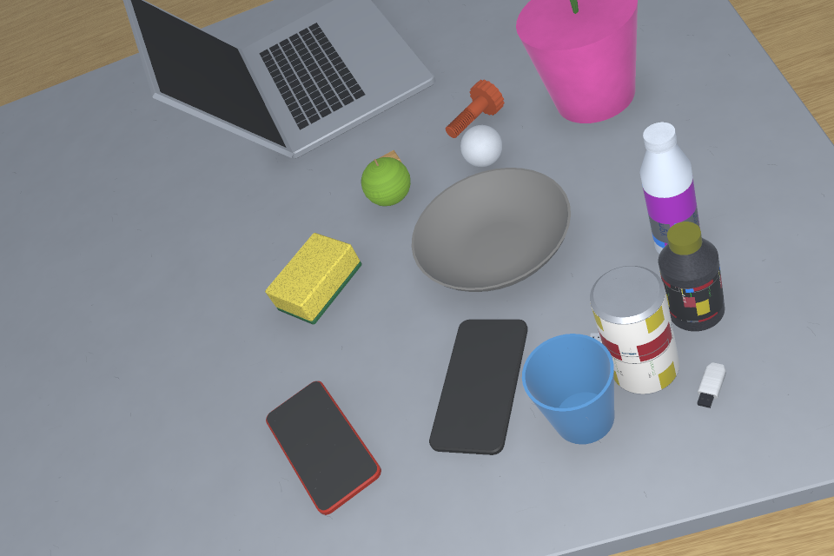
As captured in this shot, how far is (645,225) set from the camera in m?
0.985

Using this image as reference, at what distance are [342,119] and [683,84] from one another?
47.9 cm

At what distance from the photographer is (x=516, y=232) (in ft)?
3.404

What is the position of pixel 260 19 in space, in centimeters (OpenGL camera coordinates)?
(-28.5, 46.9, -159.7)

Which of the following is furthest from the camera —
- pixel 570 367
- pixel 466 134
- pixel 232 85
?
pixel 232 85

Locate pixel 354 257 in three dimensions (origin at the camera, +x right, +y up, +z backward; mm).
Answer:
(-77, 25, -1077)

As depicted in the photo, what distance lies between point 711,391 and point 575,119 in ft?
1.452

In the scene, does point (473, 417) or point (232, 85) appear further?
point (232, 85)

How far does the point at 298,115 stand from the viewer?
1.331 meters

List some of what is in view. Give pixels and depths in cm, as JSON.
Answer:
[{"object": "bowl", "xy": [491, 229], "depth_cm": 105.4}, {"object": "phone", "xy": [479, 387], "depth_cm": 90.7}]

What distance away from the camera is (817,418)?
777mm

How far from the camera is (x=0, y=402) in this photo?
45.39 inches

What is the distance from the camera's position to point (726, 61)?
1.114 meters

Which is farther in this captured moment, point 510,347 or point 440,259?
point 440,259

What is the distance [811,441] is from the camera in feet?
2.510

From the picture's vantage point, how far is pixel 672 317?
0.881 meters

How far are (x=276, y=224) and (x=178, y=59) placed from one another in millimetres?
308

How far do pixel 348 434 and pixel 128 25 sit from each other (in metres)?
2.772
